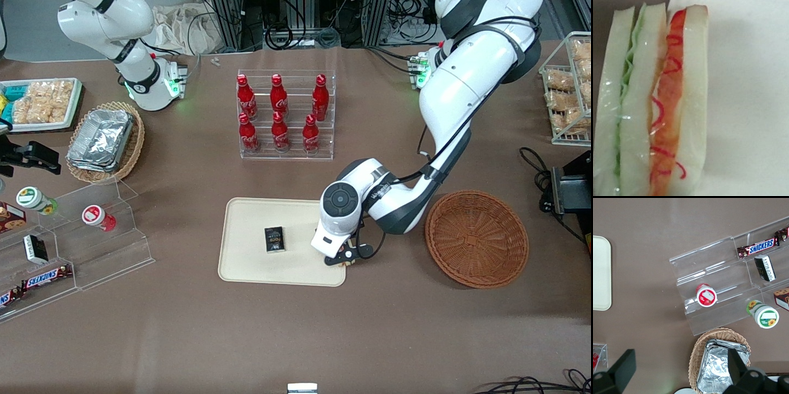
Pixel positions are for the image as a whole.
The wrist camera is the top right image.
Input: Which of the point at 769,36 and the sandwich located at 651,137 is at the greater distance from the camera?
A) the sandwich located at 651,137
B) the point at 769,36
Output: B
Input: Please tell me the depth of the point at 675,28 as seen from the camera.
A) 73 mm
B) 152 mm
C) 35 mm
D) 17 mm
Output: B
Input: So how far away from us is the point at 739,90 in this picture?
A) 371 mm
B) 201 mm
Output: B
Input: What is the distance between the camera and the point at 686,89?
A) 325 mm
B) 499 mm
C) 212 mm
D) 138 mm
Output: D
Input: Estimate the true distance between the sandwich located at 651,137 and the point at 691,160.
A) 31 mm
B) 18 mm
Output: B
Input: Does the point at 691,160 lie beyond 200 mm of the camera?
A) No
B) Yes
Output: A
